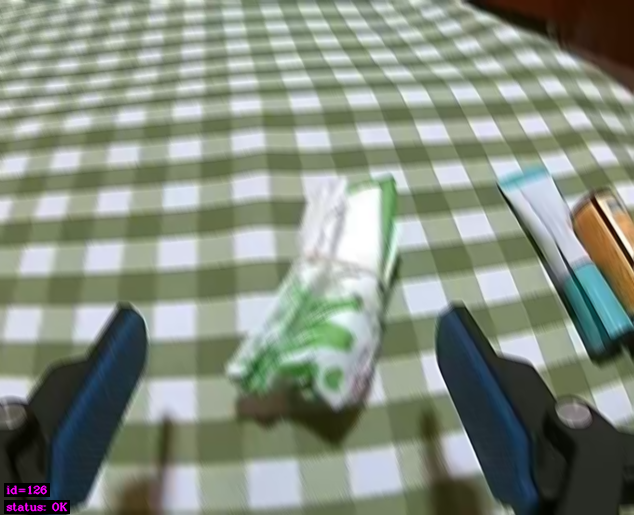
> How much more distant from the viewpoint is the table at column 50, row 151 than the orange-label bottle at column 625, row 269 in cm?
5.1
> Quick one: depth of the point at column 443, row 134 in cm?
22.7
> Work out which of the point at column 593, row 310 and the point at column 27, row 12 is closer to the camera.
point at column 593, row 310
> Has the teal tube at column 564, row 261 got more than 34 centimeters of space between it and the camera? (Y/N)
N
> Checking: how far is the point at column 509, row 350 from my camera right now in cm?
16.2
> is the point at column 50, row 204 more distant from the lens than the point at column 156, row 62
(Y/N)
N
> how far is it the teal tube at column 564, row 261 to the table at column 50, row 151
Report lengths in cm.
22.9
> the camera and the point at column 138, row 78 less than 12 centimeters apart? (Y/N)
N
